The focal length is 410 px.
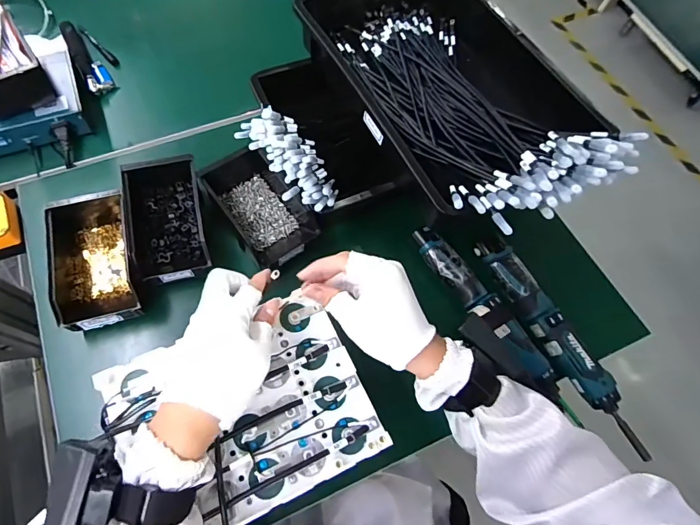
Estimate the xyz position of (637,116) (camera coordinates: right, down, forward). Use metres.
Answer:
(1.201, -0.620, 1.858)

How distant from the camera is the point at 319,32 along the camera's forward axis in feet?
1.887

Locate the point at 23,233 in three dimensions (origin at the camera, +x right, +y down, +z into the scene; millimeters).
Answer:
(-489, -43, 568)

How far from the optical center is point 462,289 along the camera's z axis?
0.593 m

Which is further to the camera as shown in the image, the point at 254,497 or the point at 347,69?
the point at 347,69

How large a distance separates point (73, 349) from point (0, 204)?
241 mm

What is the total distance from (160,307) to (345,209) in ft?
1.004

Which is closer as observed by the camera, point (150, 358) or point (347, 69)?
point (150, 358)

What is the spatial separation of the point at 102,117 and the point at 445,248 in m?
0.615

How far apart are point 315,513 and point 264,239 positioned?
394 mm

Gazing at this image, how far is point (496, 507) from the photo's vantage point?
0.419 meters

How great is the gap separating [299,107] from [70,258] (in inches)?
15.88

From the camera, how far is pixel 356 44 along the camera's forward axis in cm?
67.8

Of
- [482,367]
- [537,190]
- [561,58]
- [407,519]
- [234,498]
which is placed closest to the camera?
[234,498]

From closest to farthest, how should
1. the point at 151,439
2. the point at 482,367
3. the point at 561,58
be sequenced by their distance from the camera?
the point at 151,439 < the point at 482,367 < the point at 561,58

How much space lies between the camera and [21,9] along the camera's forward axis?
28.01 inches

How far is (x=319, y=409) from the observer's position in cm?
40.3

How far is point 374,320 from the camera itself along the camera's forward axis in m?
0.394

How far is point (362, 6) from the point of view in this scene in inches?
27.67

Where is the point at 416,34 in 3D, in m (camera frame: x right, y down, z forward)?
(0.109, -0.384, 0.697)

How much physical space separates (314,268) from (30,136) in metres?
0.560

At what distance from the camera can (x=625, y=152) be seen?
20.26 inches
